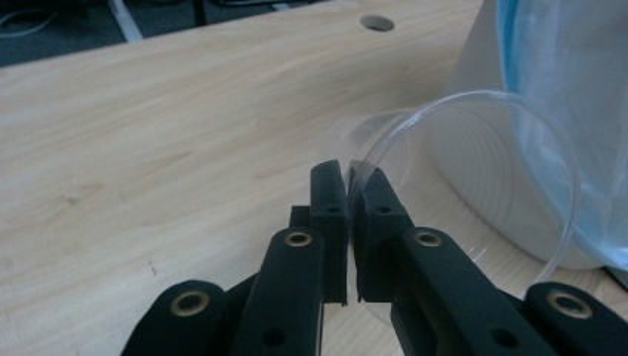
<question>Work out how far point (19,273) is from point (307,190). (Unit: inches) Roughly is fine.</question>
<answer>About 8 inches</answer>
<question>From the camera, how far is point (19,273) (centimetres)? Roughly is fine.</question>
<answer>About 20 centimetres</answer>
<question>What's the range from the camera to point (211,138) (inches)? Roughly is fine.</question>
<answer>About 11 inches</answer>
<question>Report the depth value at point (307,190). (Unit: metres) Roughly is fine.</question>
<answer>About 0.27 metres</answer>
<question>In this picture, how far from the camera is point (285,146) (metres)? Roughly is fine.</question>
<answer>About 0.29 metres</answer>
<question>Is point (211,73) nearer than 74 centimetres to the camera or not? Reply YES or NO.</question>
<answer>YES</answer>
